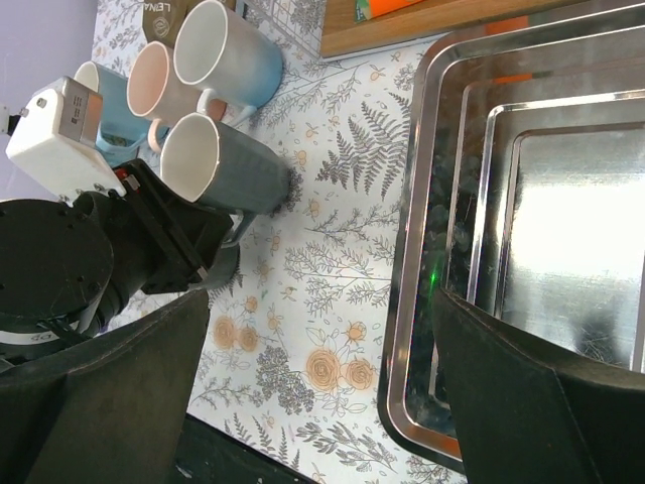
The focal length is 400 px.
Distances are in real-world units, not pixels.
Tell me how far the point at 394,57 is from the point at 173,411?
0.357 m

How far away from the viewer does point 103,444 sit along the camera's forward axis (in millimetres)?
78

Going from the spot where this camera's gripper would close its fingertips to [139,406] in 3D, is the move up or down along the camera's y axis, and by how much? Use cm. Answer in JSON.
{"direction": "down", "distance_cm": 1.9}

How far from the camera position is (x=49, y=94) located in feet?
0.743

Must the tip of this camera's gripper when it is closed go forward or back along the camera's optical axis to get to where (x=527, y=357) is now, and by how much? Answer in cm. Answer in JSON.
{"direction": "back", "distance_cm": 6.7}

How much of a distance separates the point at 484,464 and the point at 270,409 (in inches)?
14.13

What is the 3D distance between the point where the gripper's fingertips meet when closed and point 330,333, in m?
0.246

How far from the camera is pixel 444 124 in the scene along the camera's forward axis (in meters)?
0.333

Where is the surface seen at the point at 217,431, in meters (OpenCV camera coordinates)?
(-0.126, 0.220, 0.468)

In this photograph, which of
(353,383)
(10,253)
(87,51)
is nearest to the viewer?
(10,253)

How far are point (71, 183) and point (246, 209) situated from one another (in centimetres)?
16.2

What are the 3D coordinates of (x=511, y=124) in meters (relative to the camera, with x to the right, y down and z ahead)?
(0.146, -0.094, 0.303)

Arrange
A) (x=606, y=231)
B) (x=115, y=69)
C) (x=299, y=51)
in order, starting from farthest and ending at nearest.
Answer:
(x=115, y=69) → (x=299, y=51) → (x=606, y=231)

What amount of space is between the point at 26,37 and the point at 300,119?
2.094ft

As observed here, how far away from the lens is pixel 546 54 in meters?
0.292

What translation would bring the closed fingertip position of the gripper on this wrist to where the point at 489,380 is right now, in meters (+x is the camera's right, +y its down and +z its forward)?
(0.042, 0.013, -0.054)

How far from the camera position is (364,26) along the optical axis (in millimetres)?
375

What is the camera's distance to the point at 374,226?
0.367 m

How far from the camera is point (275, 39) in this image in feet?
1.517

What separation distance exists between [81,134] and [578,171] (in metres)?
0.327

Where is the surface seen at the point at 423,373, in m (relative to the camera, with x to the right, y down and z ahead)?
(0.084, 0.106, 0.328)

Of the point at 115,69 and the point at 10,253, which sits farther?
the point at 115,69

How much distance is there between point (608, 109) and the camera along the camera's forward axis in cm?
26.8

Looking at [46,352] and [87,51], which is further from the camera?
[87,51]

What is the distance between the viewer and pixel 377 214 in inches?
14.45

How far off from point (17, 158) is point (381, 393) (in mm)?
314
